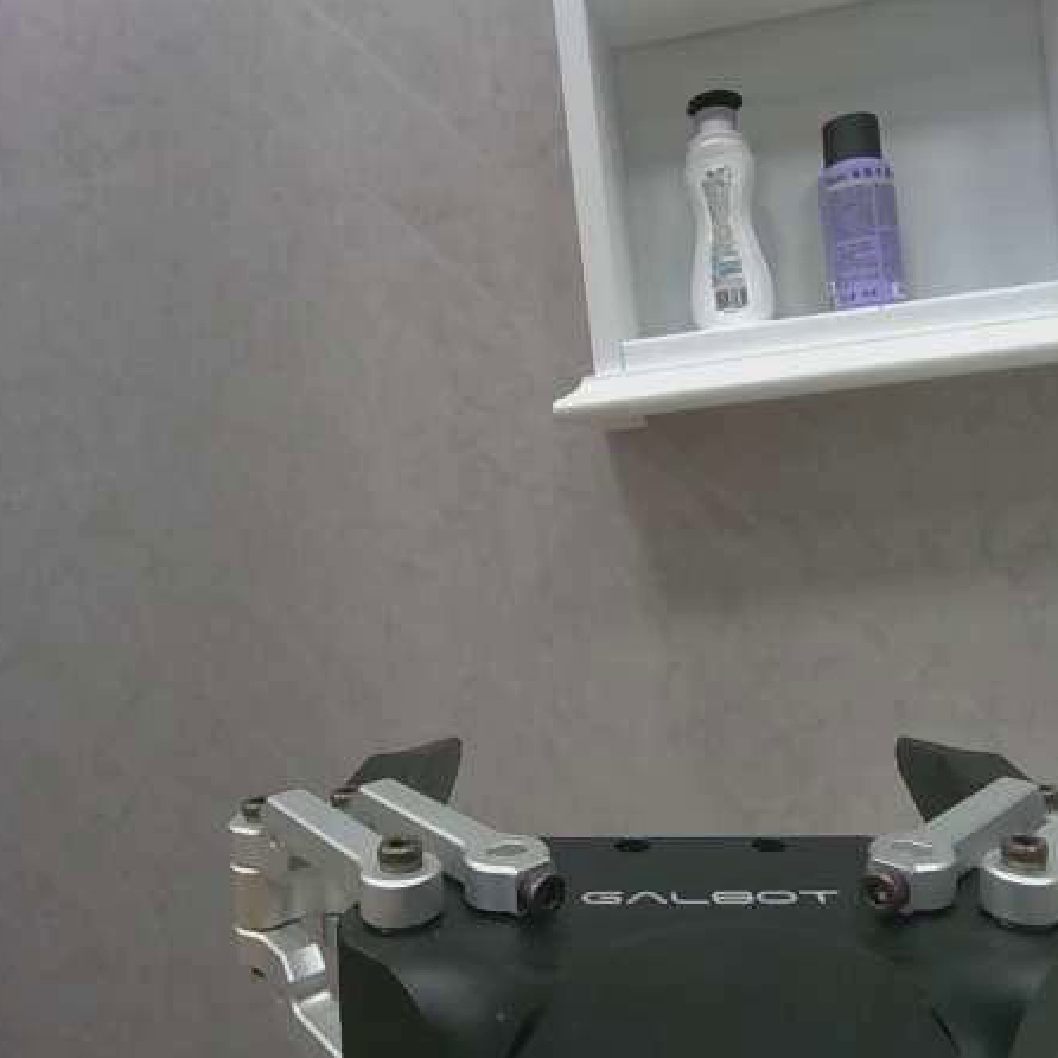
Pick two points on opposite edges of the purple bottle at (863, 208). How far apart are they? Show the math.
True span ~ 4.2 cm
Edge pixels: (822, 213), (895, 206)
Span in pixels = sqrt((895 - 822)**2 + (213 - 206)**2) = 73 px
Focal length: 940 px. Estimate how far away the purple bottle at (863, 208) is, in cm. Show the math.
Depth = focal length * true span / span in pixels = 940 * 4.2 / 73 = 54.1 cm
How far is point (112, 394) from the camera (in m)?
0.71
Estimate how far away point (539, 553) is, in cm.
65.6
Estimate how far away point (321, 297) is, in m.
0.68
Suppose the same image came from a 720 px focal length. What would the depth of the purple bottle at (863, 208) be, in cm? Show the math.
Depth = focal length * true span / span in pixels = 720 * 4.2 / 73 = 41.4 cm
